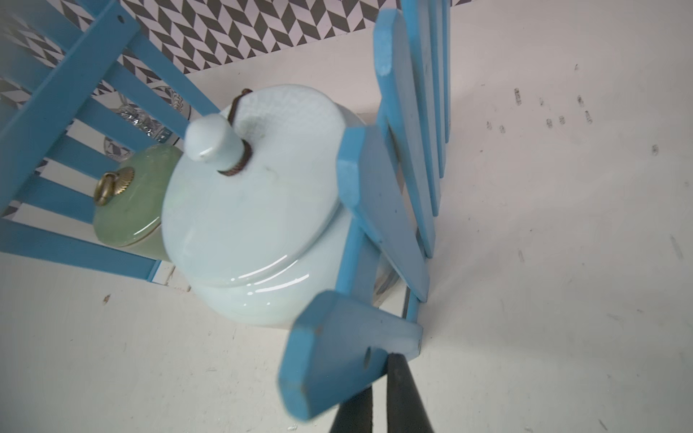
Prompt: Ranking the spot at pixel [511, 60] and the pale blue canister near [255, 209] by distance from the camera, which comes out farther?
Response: the spot at pixel [511, 60]

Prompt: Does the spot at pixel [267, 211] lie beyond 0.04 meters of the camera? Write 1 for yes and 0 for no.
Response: 1

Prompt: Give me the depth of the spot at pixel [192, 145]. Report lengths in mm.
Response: 104 millimeters

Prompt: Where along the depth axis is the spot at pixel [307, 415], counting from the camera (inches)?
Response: 1.9 inches

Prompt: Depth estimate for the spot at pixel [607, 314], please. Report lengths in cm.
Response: 16.9 centimeters

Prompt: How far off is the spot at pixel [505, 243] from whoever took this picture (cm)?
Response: 20.0 centimeters

